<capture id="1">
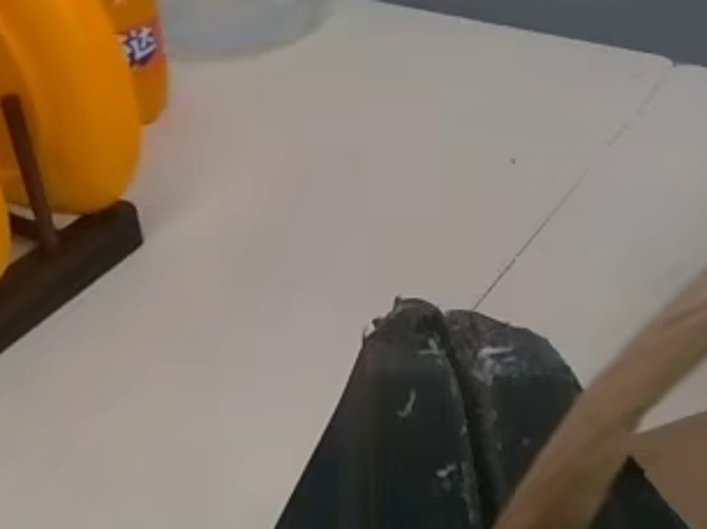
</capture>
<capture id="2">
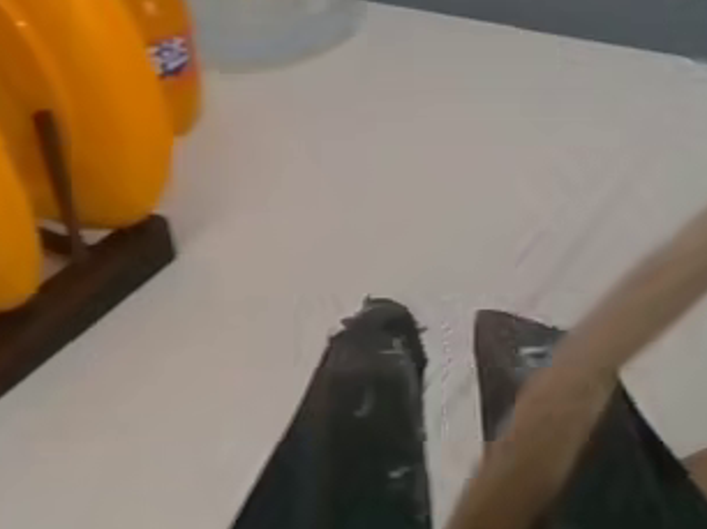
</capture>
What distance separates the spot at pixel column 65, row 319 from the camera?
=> 41.4cm.
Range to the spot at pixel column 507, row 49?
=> 66.5cm.
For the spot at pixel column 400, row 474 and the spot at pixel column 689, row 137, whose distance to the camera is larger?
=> The spot at pixel column 689, row 137.
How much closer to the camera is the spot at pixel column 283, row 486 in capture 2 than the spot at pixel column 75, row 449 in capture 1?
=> 28.9cm.
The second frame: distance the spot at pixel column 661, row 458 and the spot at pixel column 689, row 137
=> 50.4cm.
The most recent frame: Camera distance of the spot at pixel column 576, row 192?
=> 49.3cm.
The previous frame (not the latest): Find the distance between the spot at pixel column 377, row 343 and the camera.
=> 8.3cm.
